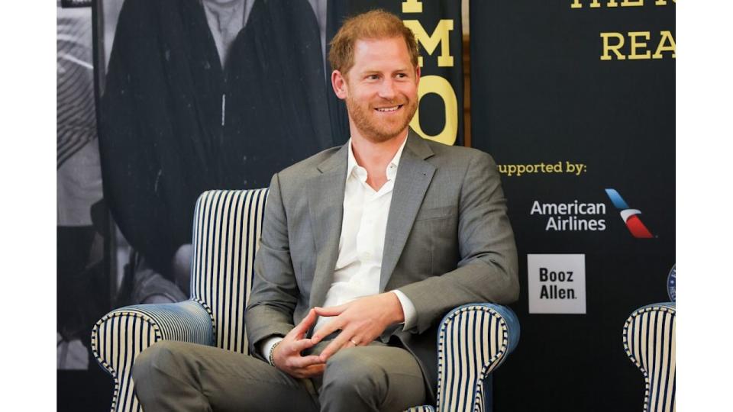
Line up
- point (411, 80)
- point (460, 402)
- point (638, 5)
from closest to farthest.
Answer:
point (460, 402) < point (411, 80) < point (638, 5)

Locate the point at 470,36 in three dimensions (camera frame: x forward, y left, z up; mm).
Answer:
(7379, -435, 709)

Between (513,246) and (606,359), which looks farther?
(606,359)

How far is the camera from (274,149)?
25.1 ft

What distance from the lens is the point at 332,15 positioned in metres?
7.53

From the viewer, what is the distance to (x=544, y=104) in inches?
287

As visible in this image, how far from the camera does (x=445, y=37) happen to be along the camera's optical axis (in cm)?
737

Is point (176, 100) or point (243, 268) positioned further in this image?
point (176, 100)

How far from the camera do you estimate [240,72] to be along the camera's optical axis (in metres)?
7.65

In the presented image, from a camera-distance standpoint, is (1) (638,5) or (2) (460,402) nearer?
(2) (460,402)

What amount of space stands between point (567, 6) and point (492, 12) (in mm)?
315

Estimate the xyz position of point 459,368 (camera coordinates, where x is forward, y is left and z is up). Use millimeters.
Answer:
(4699, -247, -433)

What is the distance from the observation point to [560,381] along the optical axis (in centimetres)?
734

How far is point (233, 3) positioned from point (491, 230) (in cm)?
264

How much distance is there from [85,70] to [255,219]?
1682 millimetres

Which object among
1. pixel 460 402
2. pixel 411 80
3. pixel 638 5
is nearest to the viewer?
pixel 460 402

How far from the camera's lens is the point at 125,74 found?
25.4 ft

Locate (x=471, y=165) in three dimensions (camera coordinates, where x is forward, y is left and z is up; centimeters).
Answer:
(566, -34, 13)

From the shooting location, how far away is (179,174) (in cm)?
771

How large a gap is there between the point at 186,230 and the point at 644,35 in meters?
2.15

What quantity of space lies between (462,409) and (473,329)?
0.71ft

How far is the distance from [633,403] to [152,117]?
2399mm

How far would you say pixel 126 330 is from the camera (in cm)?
522
